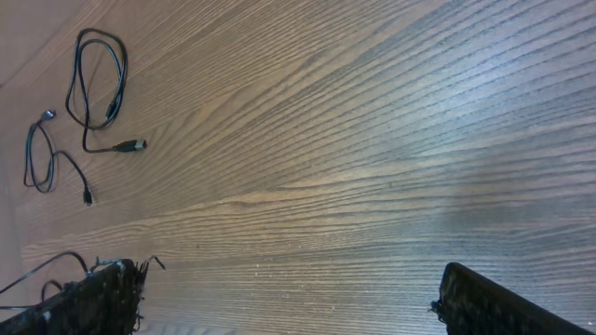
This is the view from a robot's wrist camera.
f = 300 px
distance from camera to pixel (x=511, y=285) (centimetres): 23.0
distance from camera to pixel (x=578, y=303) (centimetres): 21.1
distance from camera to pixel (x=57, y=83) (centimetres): 56.8
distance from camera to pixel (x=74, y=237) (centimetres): 57.0
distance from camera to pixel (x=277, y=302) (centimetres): 34.2
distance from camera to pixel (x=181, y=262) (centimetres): 42.1
